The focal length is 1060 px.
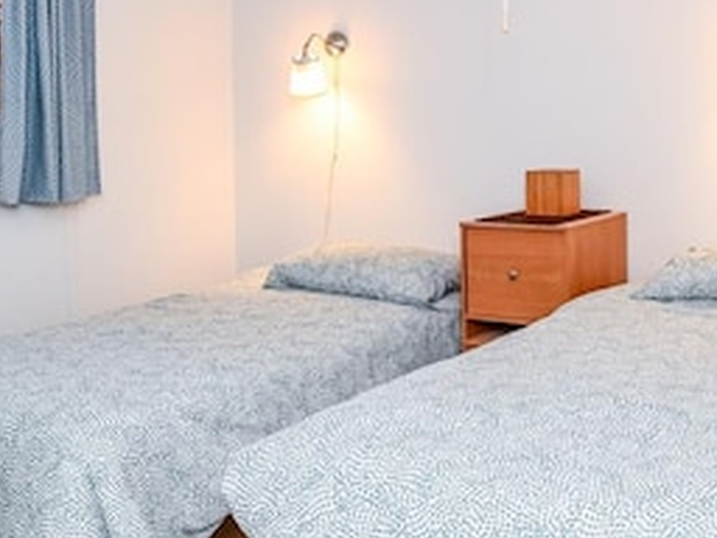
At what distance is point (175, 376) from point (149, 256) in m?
1.70

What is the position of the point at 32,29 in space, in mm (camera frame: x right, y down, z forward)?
(-1074, -796, 3582)

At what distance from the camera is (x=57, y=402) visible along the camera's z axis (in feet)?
7.97

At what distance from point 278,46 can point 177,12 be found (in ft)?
1.39

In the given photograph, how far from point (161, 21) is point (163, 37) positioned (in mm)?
65

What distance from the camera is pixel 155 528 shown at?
7.47ft

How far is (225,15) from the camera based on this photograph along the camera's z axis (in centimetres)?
447

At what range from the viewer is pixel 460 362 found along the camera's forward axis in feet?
8.18

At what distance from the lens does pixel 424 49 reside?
4020 millimetres

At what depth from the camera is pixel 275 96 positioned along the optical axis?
4418 millimetres

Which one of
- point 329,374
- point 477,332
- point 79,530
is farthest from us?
point 477,332

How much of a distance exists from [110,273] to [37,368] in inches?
54.9

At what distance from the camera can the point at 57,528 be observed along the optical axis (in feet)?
7.27

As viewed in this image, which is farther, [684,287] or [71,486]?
[684,287]

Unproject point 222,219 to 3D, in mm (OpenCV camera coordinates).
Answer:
(-570, -212, 4562)

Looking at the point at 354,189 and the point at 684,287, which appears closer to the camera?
the point at 684,287

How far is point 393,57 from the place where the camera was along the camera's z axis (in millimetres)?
4099

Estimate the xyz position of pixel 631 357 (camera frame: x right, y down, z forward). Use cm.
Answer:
(64, 21, 247)

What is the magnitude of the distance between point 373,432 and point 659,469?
525mm

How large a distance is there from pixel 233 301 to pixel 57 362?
0.84 metres

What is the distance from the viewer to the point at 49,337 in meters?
3.03

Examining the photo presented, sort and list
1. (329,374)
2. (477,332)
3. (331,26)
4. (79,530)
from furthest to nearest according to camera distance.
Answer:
(331,26)
(477,332)
(329,374)
(79,530)

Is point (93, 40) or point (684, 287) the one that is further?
point (93, 40)
